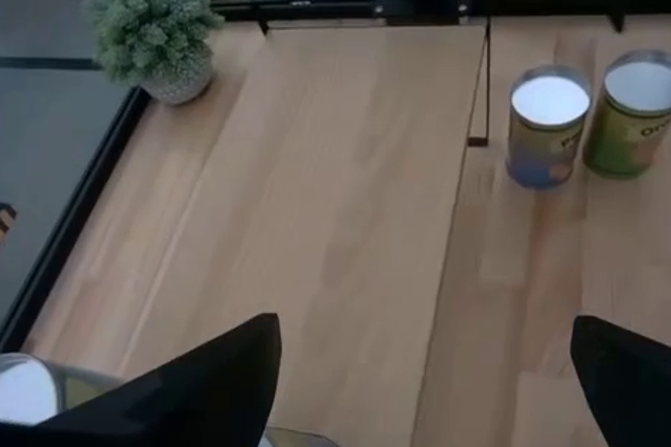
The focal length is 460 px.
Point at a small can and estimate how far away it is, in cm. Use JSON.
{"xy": [648, 77], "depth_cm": 38.0}
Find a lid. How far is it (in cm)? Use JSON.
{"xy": [6, 392], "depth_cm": 20.3}
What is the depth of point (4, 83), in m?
2.171
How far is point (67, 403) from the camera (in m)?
0.199
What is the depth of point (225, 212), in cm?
34.0
